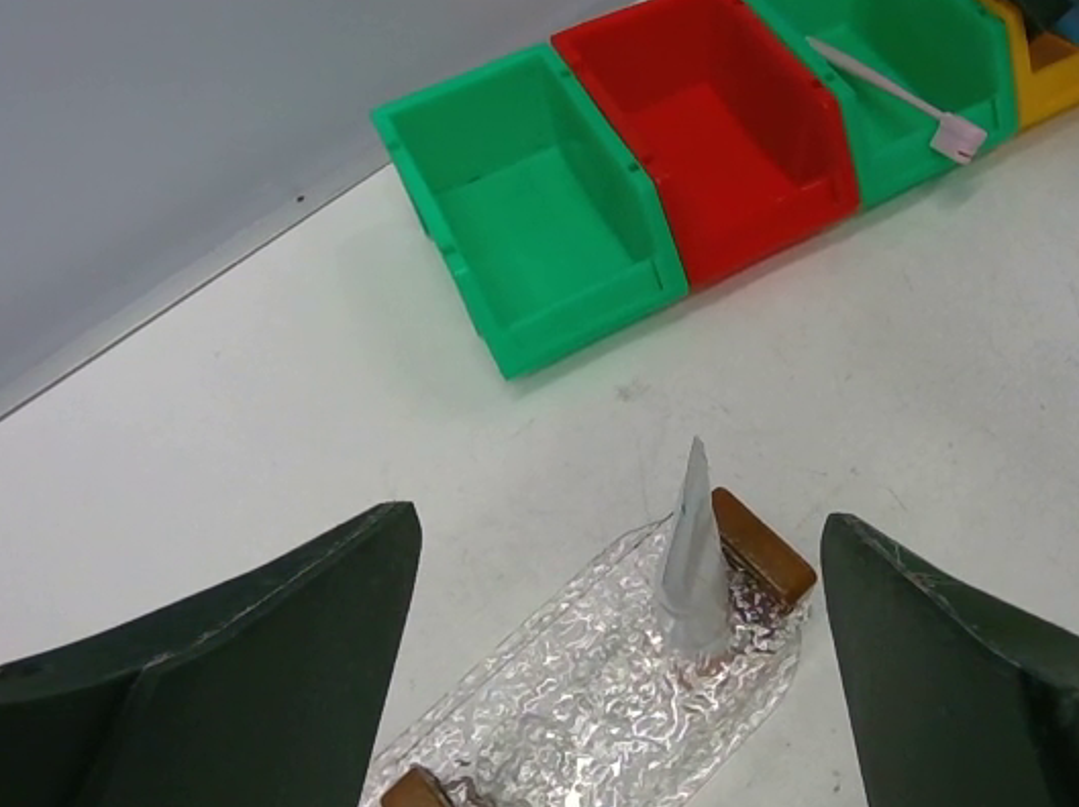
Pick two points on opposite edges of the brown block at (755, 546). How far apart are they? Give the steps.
Real size ≈ 2.3 cm
Edge pixels: (737, 568), (772, 528)
Size in pixels = √((772 - 737)² + (568 - 528)²) = 53 px
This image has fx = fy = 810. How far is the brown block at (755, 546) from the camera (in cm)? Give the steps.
Distance from the camera = focal length × real size / size in pixels = 810 × 2.3 / 53 = 35.2 cm
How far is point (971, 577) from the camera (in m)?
0.413
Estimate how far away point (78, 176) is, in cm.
47.3
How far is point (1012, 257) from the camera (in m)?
0.498
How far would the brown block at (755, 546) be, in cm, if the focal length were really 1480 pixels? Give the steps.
Distance from the camera = focal length × real size / size in pixels = 1480 × 2.3 / 53 = 64.2 cm
